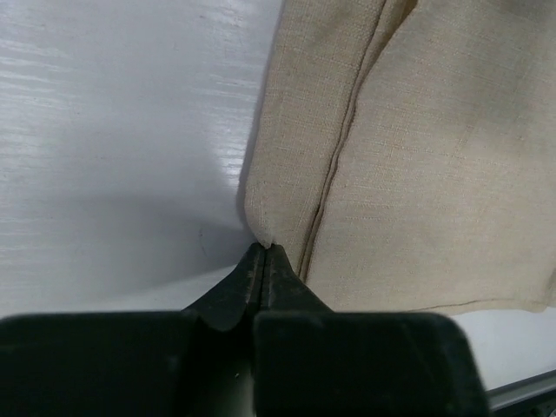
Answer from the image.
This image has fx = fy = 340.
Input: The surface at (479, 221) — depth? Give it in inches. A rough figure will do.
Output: Looks like 8 inches.
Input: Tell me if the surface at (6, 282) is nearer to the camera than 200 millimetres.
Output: yes
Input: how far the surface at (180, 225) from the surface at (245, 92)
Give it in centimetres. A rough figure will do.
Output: 6 centimetres
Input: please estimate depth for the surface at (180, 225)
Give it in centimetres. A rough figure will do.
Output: It's roughly 13 centimetres from the lens.
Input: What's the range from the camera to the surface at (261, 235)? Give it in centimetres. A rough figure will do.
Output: Depth: 14 centimetres.
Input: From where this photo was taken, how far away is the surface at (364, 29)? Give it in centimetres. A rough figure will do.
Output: Roughly 12 centimetres.
